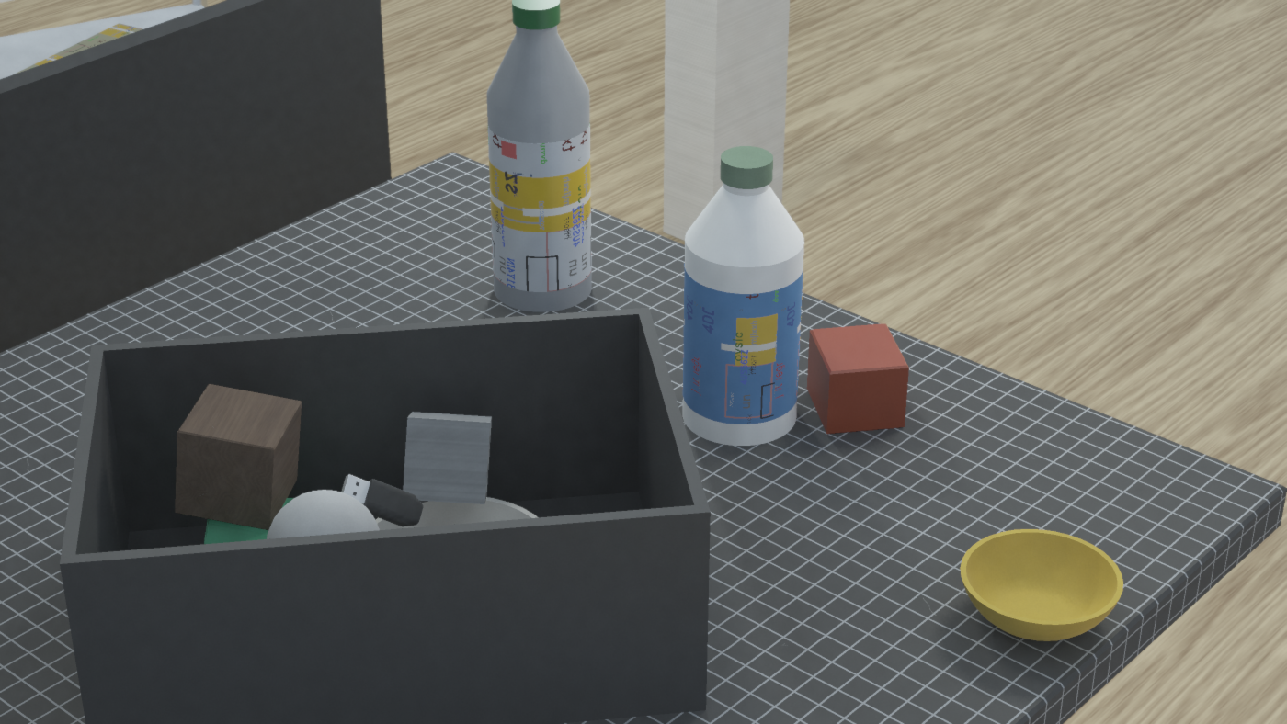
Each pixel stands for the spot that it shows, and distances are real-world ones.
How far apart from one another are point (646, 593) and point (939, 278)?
78.51 inches

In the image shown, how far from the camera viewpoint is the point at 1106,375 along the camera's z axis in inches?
109.01

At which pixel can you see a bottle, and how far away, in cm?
(742, 308), 125.4 cm

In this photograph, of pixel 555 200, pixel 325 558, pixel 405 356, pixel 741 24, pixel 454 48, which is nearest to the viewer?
pixel 325 558

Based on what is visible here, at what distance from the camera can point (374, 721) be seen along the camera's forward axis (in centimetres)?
106.5

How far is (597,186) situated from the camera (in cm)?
323.5

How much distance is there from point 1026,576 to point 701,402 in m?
0.228

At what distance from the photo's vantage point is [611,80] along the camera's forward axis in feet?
11.727

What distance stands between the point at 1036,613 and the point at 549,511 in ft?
0.912

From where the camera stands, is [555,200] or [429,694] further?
[555,200]

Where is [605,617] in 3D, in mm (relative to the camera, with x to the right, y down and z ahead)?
(-18, 123, 1053)

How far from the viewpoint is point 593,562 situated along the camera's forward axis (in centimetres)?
103.5

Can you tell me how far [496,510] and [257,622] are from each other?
0.625ft

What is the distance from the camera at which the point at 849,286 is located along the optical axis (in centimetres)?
297.0

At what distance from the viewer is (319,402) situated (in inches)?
46.99

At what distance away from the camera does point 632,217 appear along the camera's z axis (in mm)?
3147

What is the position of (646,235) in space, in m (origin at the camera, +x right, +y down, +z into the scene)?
(0.002, -0.089, 1.536)

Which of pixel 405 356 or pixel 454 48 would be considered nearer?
pixel 405 356
